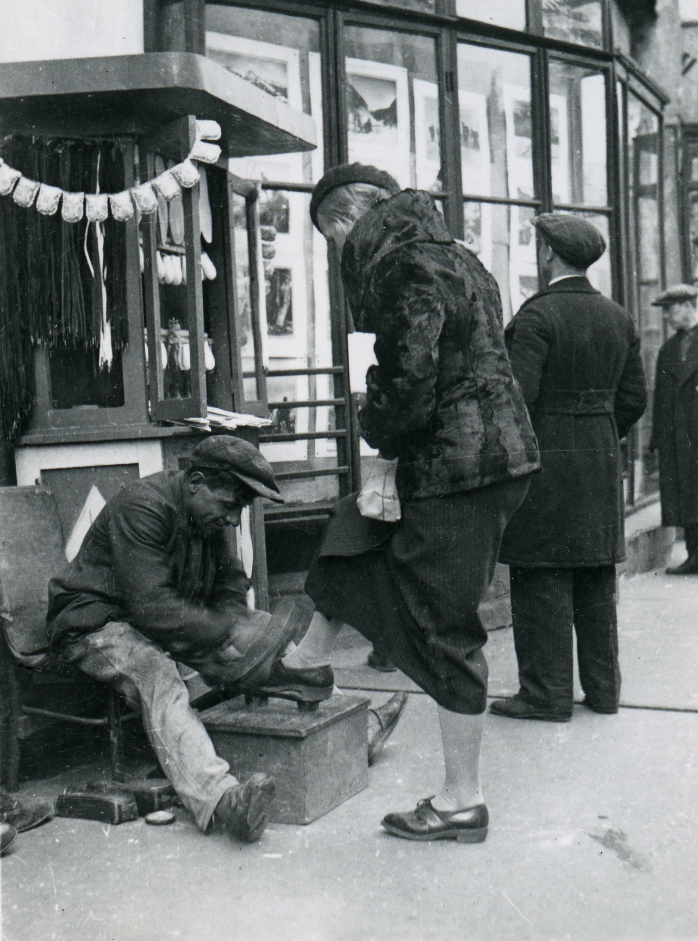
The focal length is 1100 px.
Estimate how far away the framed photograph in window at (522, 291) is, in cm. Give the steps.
Edge pixels: (512, 262), (513, 315)
Physical span ≈ 38.2 cm
Apparent span = √((513 - 512)² + (315 - 262)²) = 53 px
Distance from the camera = focal length · physical span / apparent span = 1100 · 38.2 / 53 = 792.8 cm
